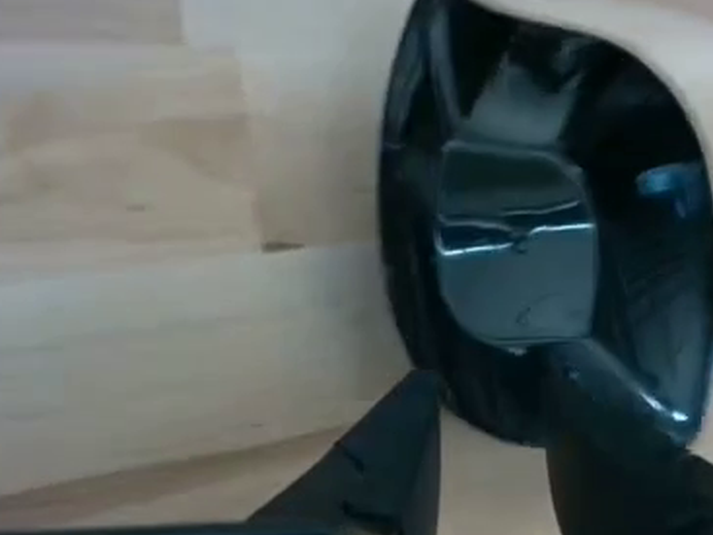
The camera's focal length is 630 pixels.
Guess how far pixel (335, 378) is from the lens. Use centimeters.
13.3 centimeters
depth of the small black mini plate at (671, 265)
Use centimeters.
12.8 centimeters
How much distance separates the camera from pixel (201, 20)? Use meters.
0.132 meters
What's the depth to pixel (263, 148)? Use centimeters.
13.3 centimeters
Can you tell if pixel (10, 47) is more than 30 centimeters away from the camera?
nope
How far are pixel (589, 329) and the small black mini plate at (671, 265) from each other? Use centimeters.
2.3 centimeters
